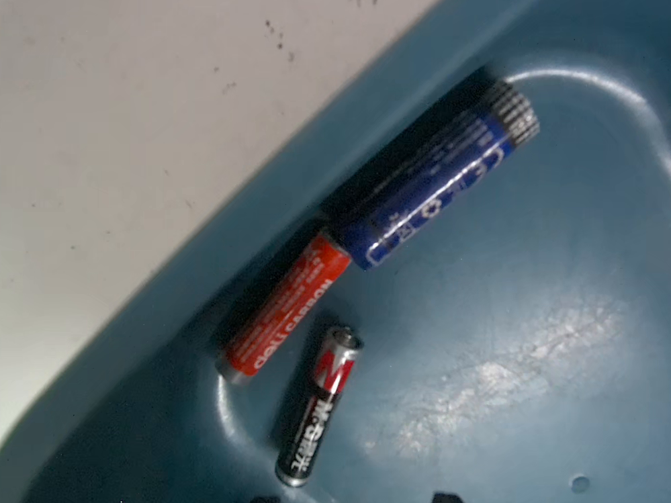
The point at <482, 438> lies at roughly 5.0 in from the camera.
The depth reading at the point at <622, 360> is 4.7 in.
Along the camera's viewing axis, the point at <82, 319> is 4.8 in out.
